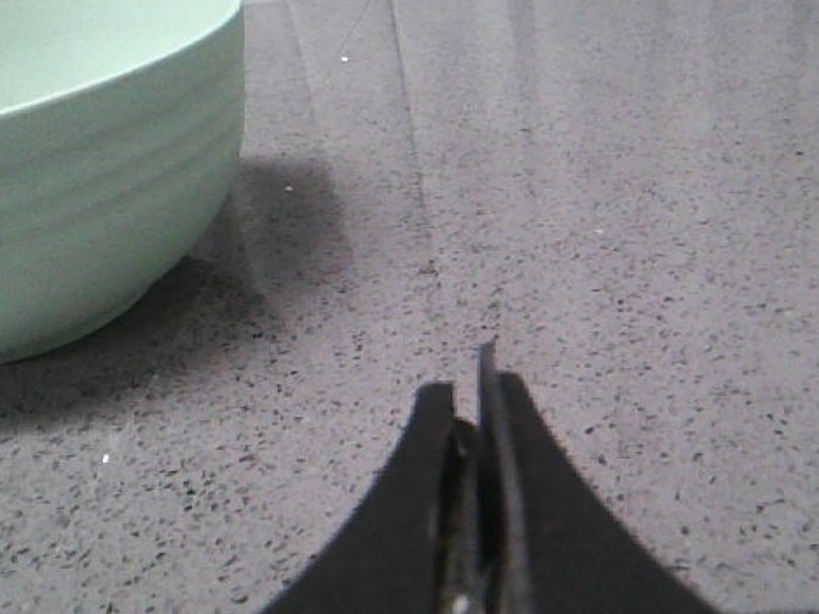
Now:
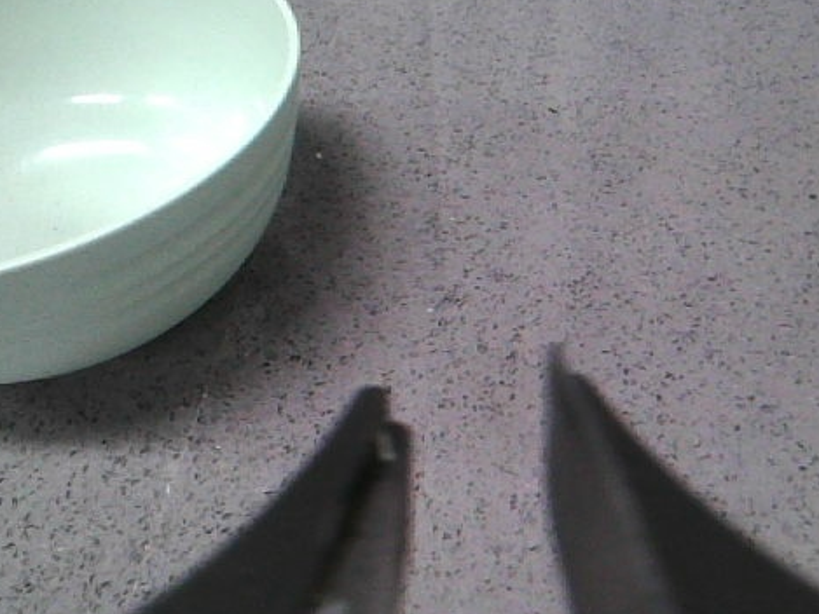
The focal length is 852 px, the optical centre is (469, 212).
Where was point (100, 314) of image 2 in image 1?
[25, 232]
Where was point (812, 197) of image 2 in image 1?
[799, 154]
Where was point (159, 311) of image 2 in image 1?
[96, 249]
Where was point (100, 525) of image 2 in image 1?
[25, 499]
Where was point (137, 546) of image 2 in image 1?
[65, 512]
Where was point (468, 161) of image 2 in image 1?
[441, 173]
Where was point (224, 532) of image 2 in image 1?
[167, 488]
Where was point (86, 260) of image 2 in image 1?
[3, 144]
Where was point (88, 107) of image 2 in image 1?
hidden
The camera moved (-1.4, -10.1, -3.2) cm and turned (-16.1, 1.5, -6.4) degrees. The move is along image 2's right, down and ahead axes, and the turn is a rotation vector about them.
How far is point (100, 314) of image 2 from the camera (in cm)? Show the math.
Match in image 1: (25, 232)
Lens distortion: small
Without the rotation = (25, 232) rotated by (16.1, -1.5, 6.4) degrees = (-9, -68)
Disparity in y = -68 - 314 = -382 px
Pixels from centre = -68 - 212 = -280 px
Depth = (focal length · move down - pixels from centre · move ahead) / disparity = (852 · (-10.1) - (-280) · (-3.2)) / (-382) = (-8605.2 - 896) / (-382) = -9501.2 / (-382) = 24.9 cm
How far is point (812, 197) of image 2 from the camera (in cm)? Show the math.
Match in image 1: (799, 154)
Lens distortion: small
Without the rotation = (799, 154) rotated by (16.1, -1.5, 6.4) degrees = (809, -57)
Disparity in y = -57 - 197 = -254 px
Pixels from centre = -57 - 212 = -269 px
Depth = (focal length · move down - pixels from centre · move ahead) / disparity = (852 · (-10.1) - (-269) · (-3.2)) / (-254) = (-8605.2 - 860.8) / (-254) = -9466 / (-254) = 37.3 cm
